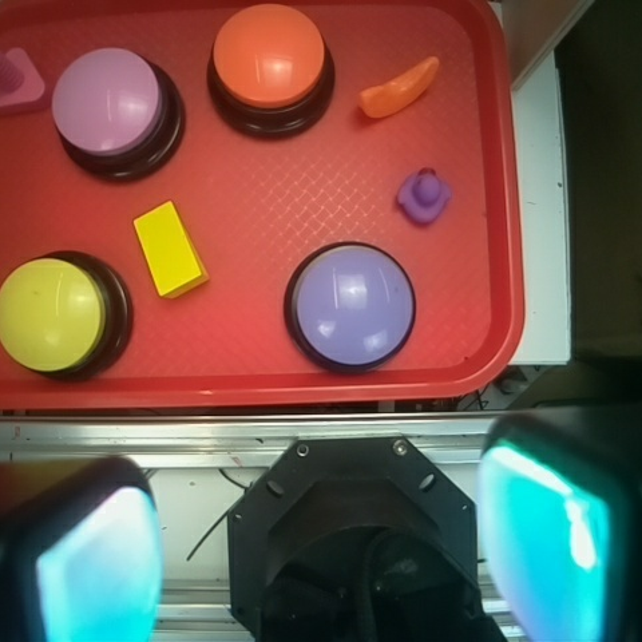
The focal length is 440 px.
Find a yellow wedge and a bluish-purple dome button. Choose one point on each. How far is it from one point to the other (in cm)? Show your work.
Yellow wedge: pixel (170, 249), depth ≈ 28.2 cm
Bluish-purple dome button: pixel (351, 305), depth ≈ 26.7 cm
Difference in the image plane ≈ 12.1 cm
Depth difference = 28.2 - 26.7 = 1.5 cm
Total distance = sqrt(difference in the image plane^2 + depth difference^2) = sqrt(12.1^2 + 1.5^2) = 12.2 cm
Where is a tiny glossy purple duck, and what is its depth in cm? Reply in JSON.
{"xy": [421, 197], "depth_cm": 28.3}
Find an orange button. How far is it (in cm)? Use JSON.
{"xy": [270, 60], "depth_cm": 26.9}
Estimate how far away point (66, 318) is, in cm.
25.8
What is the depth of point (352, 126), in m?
0.303
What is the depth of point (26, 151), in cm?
29.3
